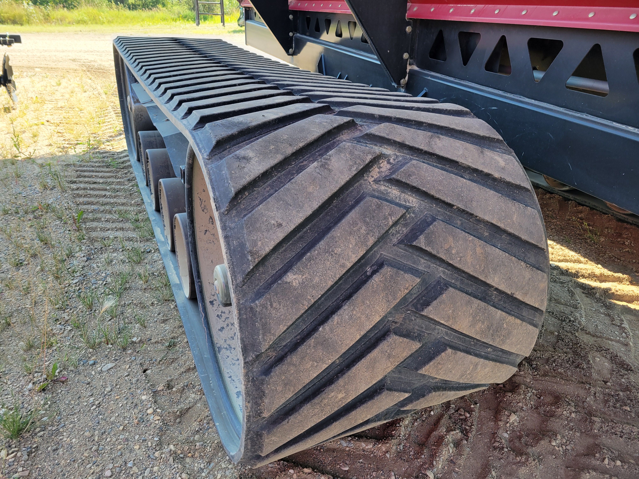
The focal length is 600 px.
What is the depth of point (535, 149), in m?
2.577
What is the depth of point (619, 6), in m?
2.198
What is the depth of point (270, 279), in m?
1.784
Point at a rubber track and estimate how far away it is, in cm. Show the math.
Pixel: (354, 242)
Opposite edges: (201, 41), (466, 392)
Size in the image = sqrt((466 - 201)^2 + (392 - 41)^2) = 440 px
Actual size ≈ 142.7 cm
Depth = focal length * actual size / size in the image = 600 * 142.7 / 440 = 194.6 cm
